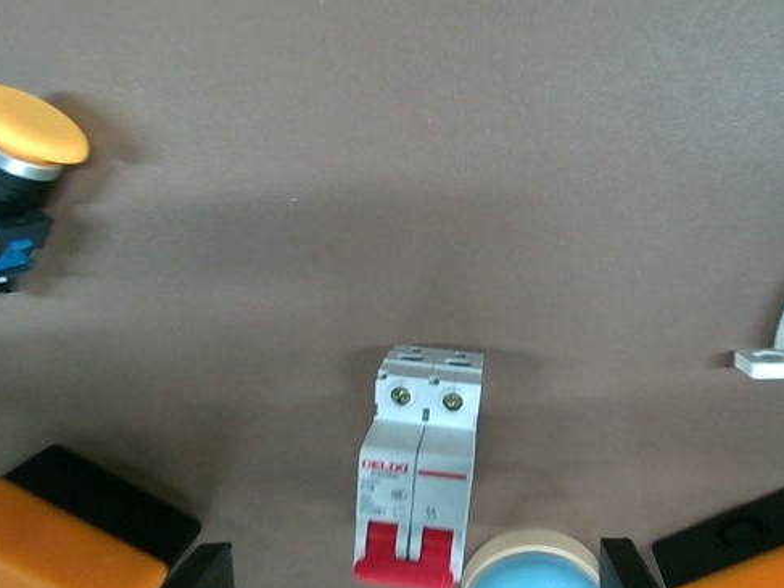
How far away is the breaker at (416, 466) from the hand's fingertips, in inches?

1.3 inches

